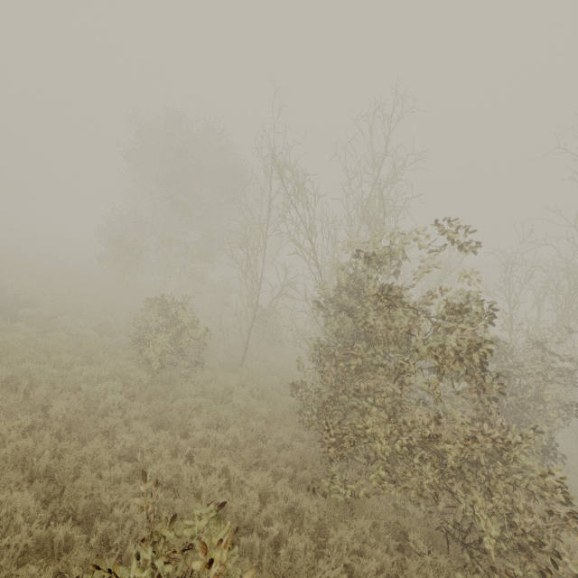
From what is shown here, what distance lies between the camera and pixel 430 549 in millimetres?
5707

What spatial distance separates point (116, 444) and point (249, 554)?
370 cm

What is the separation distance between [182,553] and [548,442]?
9.92 meters

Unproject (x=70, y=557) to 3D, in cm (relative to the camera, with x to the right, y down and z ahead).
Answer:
(-313, 385, 414)

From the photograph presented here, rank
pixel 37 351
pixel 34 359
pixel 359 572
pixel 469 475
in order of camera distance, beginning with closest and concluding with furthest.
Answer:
pixel 359 572
pixel 469 475
pixel 34 359
pixel 37 351

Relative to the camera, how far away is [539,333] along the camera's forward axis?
12.0 metres

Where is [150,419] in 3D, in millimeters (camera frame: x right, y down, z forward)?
(-3590, 3380, 7484)

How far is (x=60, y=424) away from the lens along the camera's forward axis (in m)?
6.41

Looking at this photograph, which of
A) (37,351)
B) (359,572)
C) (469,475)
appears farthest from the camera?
(37,351)

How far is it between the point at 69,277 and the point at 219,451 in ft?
69.6

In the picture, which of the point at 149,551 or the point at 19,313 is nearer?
the point at 149,551

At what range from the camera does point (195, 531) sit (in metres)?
2.60

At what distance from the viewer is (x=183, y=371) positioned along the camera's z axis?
10.8 meters

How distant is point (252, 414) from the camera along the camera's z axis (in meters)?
9.09

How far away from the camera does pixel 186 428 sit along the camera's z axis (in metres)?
7.33

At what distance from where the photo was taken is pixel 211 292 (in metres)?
24.2

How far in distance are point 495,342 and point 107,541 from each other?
428 inches

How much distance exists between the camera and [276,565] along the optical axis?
499cm

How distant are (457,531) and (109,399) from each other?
28.4 feet

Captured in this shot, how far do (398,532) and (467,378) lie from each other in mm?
3688

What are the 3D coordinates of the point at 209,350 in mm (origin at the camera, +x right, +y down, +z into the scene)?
(-3986, 3086, 14414)

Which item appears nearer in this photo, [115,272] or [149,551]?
[149,551]
